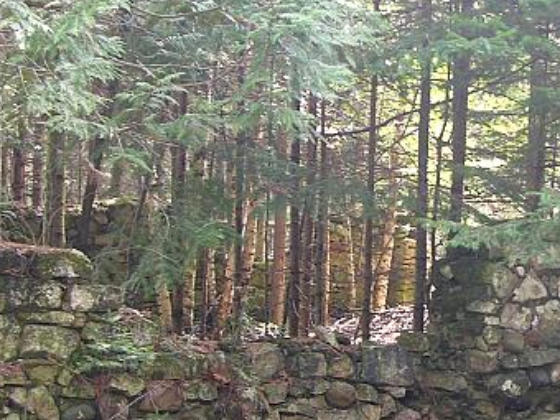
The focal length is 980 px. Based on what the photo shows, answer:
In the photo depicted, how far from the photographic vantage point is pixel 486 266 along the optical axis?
8.88 m

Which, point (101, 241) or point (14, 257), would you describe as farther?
point (101, 241)

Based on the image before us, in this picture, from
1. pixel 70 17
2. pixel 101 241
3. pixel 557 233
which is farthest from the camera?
pixel 101 241

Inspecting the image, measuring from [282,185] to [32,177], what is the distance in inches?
184

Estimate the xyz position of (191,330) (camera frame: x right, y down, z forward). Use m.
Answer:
(-0.79, 1.10, 9.09)

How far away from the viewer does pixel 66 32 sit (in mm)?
6268

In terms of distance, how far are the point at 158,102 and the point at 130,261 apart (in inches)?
81.4

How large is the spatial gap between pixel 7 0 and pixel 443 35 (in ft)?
13.7

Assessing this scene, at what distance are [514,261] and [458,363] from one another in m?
1.14

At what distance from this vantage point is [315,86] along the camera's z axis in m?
6.96

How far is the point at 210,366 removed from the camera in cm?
785

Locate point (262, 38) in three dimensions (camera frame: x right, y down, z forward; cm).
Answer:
(-11, -118, 682)

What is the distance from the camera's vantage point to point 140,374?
7.45 meters

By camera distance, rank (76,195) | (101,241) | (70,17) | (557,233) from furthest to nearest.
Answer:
(76,195), (101,241), (557,233), (70,17)

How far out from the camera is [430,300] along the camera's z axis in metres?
9.57

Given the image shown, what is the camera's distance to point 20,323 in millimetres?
7045

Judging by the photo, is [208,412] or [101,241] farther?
[101,241]

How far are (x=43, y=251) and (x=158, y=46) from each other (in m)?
2.02

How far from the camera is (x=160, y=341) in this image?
25.2ft

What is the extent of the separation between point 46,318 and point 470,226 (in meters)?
3.42

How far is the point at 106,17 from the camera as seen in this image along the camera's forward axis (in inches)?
305

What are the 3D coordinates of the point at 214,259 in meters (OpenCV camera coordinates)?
(-0.64, 0.50, 9.99)
